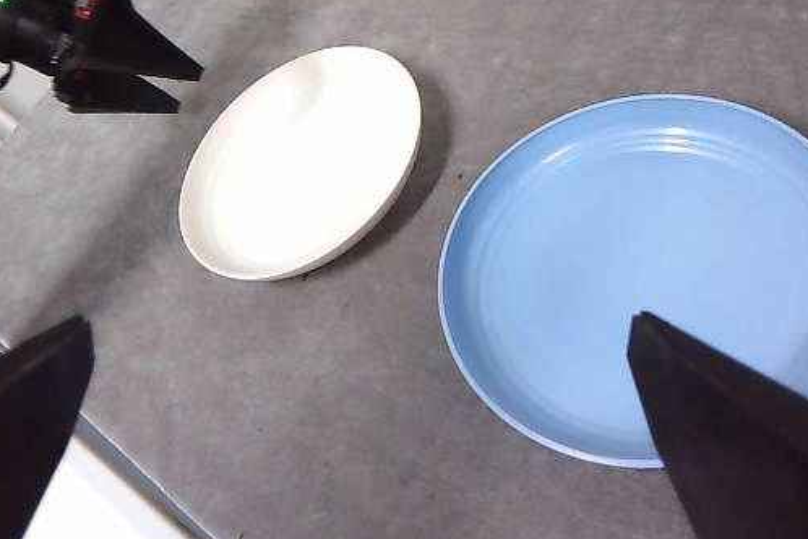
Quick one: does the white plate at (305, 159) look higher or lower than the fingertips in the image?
Higher.
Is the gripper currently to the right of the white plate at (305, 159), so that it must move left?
Yes.
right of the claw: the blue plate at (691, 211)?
Yes.
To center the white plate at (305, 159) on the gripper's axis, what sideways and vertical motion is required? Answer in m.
Left: 0.040 meters, down: 0.120 meters.
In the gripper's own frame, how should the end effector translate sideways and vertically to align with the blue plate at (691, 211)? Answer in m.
Right: 0.170 meters, down: 0.088 meters.
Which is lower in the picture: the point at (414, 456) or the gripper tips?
The point at (414, 456).
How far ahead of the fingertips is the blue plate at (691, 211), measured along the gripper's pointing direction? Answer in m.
0.238 meters.
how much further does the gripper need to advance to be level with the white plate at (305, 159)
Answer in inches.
15.6 inches.
